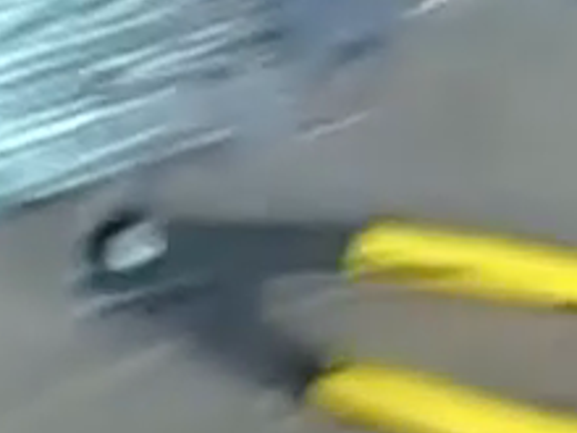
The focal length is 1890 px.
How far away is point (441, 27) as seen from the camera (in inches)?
17.56

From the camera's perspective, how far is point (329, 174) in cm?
42.9

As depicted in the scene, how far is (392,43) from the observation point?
0.45m

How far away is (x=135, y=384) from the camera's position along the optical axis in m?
0.41

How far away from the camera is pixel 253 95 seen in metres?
0.44

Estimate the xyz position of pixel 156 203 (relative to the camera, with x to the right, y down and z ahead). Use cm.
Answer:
(-3.0, -0.3, 42.7)

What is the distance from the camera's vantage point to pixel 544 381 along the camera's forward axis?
0.40 meters

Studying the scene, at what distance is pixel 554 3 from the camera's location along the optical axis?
1.471 ft

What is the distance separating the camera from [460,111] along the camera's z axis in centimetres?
43.7

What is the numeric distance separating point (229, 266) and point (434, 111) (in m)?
0.06

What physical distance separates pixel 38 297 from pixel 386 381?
81 mm

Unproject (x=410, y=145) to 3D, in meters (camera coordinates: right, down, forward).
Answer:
(0.028, -0.016, 0.433)

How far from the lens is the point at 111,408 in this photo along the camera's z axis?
40.6 centimetres

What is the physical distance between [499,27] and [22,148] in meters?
0.12

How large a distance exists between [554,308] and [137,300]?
0.09 m

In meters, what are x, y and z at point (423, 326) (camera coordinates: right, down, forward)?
(0.029, 0.024, 0.407)
